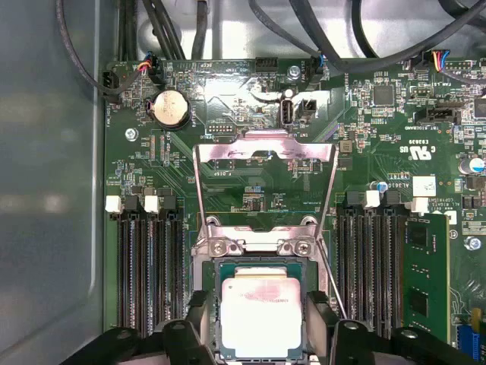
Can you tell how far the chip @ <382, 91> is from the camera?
Depth: 6.8 in.
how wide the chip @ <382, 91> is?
0.4 in or so.
